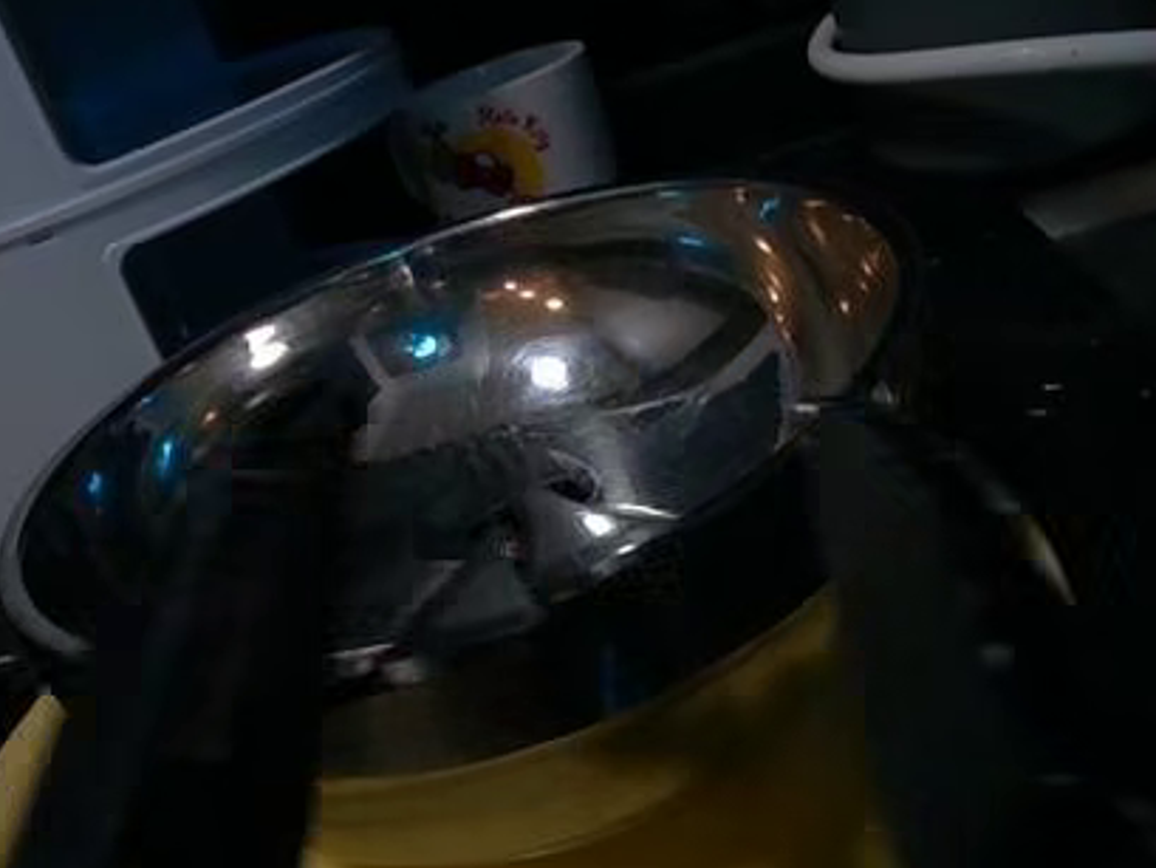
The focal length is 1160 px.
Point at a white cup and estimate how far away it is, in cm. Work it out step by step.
Pixel: (512, 131)
Edges: (397, 156), (601, 108)
Span in the image = √((601 - 397)² + (156 - 108)²) = 210 px
Actual span ≈ 9.0 cm
Depth = focal length · actual span / span in the image = 1160 · 9.0 / 210 = 49.7 cm
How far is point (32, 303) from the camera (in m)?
0.346
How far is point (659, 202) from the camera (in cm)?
24.9
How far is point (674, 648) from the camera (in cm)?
13.4
